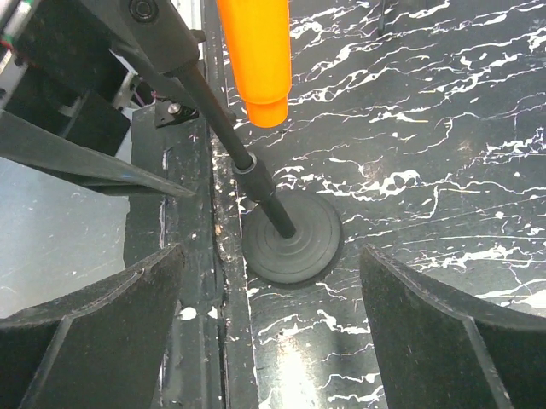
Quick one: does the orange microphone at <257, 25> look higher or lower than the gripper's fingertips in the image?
The orange microphone at <257, 25> is higher in the image.
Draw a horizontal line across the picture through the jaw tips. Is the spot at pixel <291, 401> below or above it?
The spot at pixel <291, 401> appears below the jaw tips in the picture.
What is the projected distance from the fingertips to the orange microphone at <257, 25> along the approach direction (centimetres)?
About 7.6 centimetres, forward only.
